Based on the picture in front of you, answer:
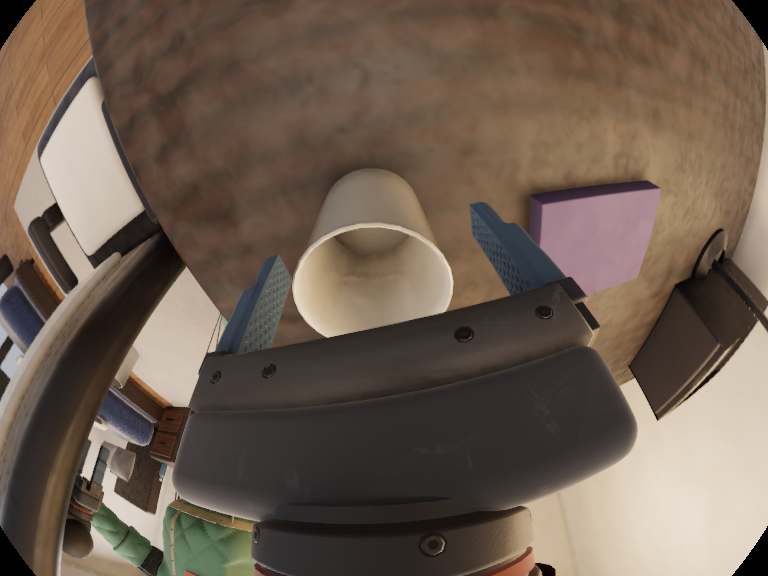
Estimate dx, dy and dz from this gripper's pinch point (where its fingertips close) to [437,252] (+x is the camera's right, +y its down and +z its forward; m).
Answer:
(0.036, 0.005, 0.003)

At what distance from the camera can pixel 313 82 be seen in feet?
0.61

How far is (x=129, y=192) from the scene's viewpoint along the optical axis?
365mm

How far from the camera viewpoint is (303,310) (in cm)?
18.0

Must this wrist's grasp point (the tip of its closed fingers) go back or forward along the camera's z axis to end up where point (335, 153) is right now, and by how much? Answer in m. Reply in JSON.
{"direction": "forward", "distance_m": 0.081}

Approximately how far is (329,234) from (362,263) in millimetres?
142

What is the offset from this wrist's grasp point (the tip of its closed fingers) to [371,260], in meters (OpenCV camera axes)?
(-0.008, -0.004, 0.142)

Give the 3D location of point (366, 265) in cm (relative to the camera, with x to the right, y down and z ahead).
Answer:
(-1.8, -2.4, 28.5)

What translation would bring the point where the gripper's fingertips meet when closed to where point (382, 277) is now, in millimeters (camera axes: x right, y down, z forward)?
(4, 15, 117)

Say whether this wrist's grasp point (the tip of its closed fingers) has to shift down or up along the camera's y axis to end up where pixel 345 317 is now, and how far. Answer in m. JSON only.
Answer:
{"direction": "down", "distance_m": 0.049}

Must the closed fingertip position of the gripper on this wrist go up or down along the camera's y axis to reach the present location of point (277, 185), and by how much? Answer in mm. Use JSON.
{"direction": "up", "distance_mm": 78}

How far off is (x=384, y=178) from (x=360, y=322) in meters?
0.12

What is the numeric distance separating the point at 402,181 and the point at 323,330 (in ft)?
0.50

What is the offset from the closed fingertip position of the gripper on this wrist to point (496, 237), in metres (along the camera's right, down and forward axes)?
(0.054, 0.004, -0.042)

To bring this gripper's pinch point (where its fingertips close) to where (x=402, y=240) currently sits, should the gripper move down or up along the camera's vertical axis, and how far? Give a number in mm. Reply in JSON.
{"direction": "up", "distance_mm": 26}

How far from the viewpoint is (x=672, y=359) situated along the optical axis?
38.0 cm

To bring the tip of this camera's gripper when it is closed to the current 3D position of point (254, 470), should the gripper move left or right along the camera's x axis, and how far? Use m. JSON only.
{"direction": "left", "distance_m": 0.022}

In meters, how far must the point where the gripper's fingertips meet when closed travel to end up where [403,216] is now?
0.03

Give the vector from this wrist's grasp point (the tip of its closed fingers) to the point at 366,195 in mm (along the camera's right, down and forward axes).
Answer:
(-7, -39, 31)

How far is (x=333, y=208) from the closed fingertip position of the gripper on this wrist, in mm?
52
